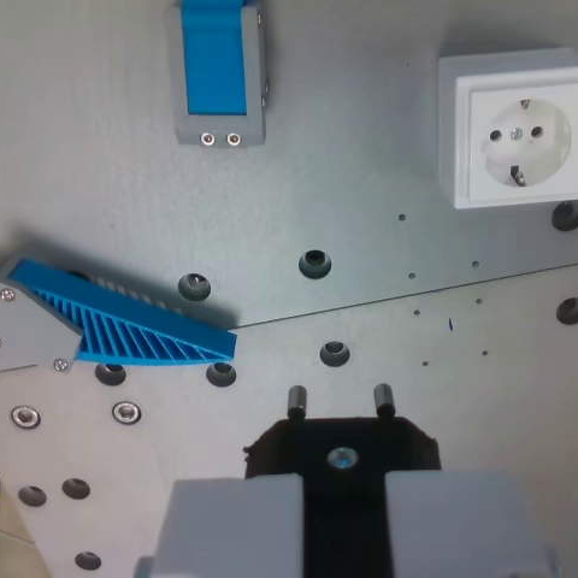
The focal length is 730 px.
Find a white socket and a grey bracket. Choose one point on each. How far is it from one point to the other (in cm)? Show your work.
White socket: at (514, 108), depth ≈ 33.3 cm
Grey bracket: at (6, 334), depth ≈ 38.8 cm
Gap across the image ≈ 27.6 cm
Depth gap = 38.8 − 33.3 = 5.5 cm
Straight-line distance = √(gap across the image² + depth gap²) = √(27.6² + 5.5²) = 28.1 cm
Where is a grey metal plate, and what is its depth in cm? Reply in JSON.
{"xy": [63, 161], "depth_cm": 38.4}
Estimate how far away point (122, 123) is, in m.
0.374
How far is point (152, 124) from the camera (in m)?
0.375
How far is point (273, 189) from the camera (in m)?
0.391
